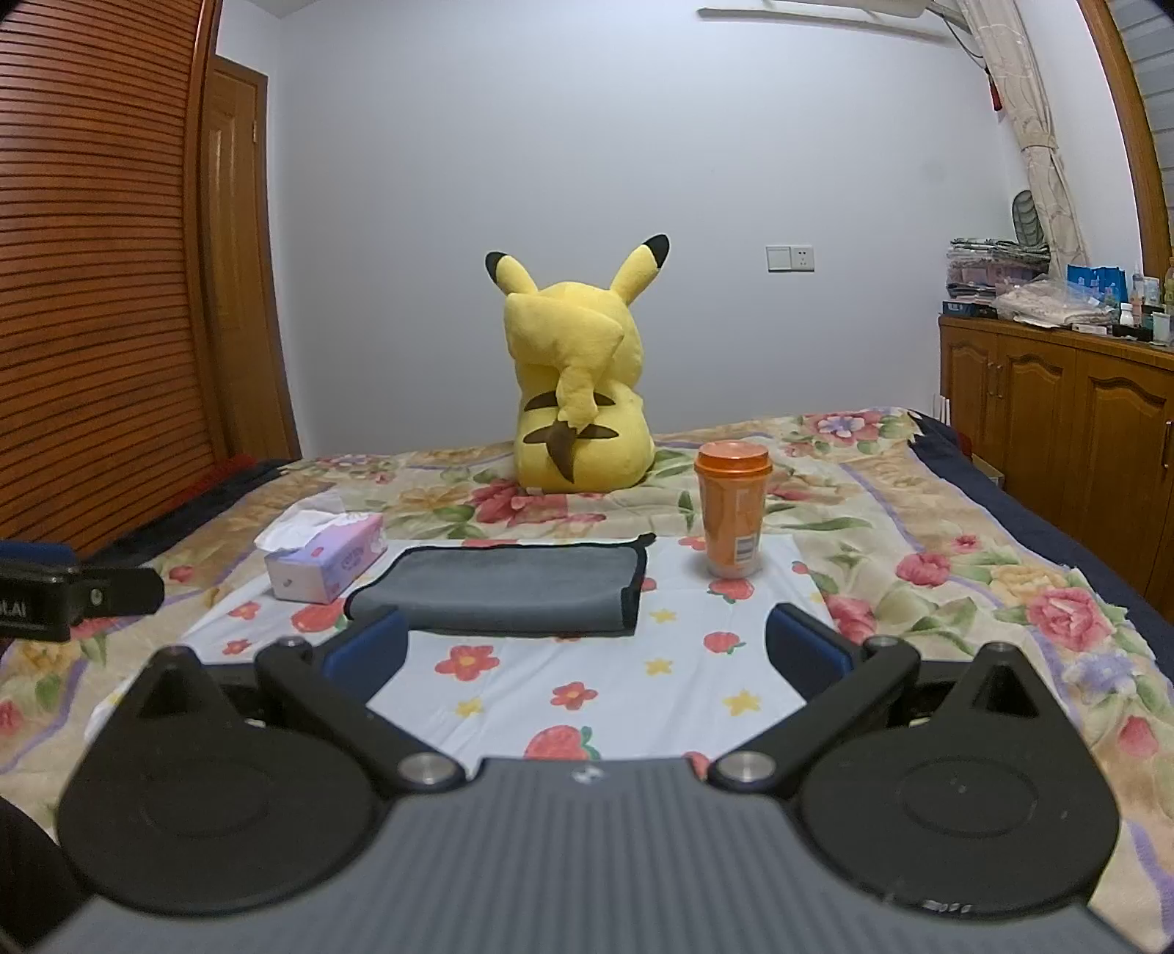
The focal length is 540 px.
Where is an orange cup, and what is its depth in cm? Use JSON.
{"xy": [731, 468], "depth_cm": 52.9}
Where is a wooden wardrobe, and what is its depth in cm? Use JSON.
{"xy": [128, 428], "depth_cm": 73.1}
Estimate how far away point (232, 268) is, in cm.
159.3
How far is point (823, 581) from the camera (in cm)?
55.7
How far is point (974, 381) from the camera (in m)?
1.486
